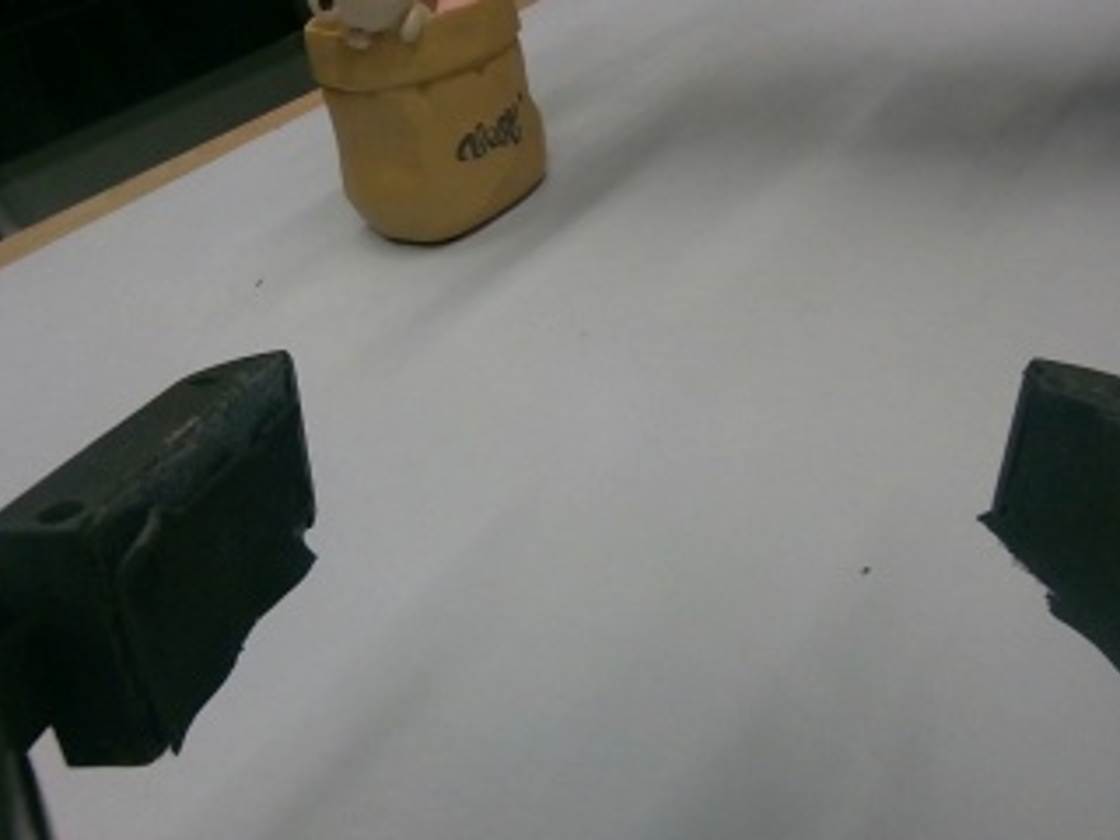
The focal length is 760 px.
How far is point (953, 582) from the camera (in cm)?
15.7
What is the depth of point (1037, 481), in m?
0.08
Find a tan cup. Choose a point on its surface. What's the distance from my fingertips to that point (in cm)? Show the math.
Where the fingertips would meet: pixel (666, 433), depth ≈ 11.2 cm
Tan cup: pixel (428, 138), depth ≈ 27.0 cm
Ahead = object depth − fingertip depth = 27.0 − 11.2 = 15.8 cm
Right of the fingertips ≈ -7.0 cm
Down from the fingertips ≈ -10.3 cm
Distance = √(ahead² + right² + down²) = √(15.8² + (-7.0)² + (-10.3)²) = 20.1 cm
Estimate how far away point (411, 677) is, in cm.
16.1
